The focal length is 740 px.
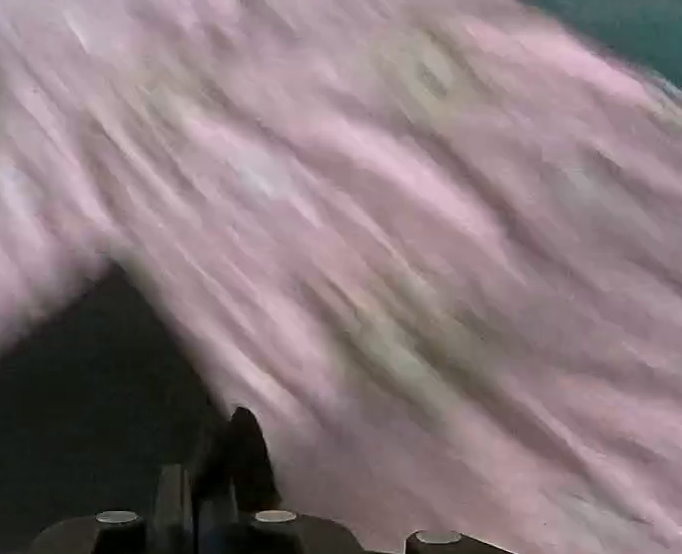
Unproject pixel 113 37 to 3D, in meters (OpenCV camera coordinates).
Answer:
(-0.124, -0.138, 0.393)

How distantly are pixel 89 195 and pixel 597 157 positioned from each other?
22.4cm

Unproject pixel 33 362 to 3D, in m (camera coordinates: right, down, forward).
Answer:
(-0.120, 0.033, 0.274)

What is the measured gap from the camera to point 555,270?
27.1 centimetres

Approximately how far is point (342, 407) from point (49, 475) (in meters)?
0.11

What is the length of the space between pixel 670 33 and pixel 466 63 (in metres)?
0.11

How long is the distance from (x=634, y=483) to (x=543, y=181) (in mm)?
126

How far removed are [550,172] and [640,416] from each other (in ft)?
0.35

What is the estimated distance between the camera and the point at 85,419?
0.26m

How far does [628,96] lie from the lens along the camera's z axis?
0.32 metres

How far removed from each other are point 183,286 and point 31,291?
6.8 centimetres

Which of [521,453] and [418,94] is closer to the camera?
[521,453]

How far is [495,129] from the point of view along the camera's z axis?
313mm

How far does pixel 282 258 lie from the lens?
292 mm

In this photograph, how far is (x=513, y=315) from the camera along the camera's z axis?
263 mm

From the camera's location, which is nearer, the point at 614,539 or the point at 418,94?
the point at 614,539

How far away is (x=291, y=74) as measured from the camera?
1.147 ft

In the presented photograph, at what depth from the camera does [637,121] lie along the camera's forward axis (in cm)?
30.6

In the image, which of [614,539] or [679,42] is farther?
[679,42]

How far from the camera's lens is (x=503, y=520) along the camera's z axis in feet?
0.73

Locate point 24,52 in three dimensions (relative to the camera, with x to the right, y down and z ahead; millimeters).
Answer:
(-182, -139, 402)
